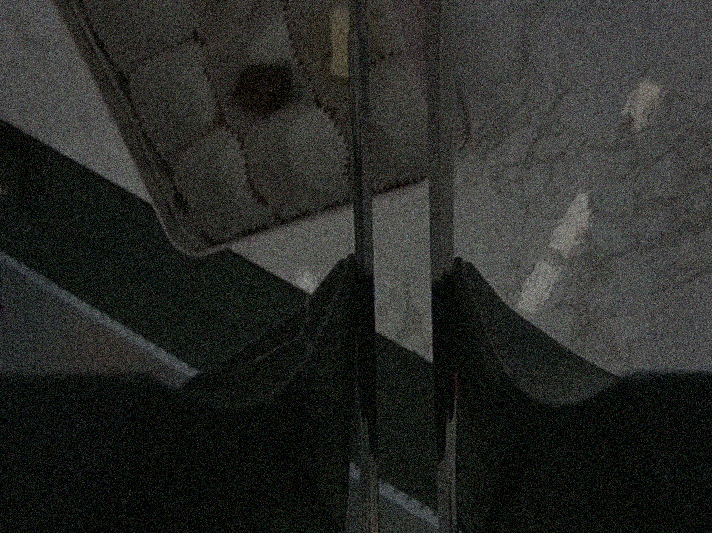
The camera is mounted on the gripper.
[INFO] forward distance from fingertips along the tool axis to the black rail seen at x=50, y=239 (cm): 18
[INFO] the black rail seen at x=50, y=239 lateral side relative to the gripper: left
